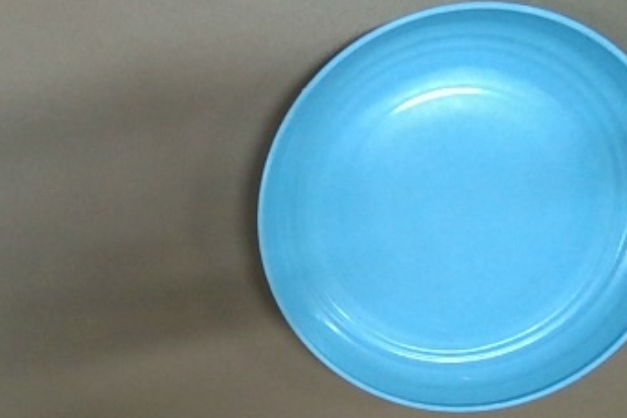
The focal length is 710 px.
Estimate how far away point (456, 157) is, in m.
0.34
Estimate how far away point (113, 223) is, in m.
0.36
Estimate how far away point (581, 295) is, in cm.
35.4
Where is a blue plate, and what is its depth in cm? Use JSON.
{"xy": [471, 223], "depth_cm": 35.3}
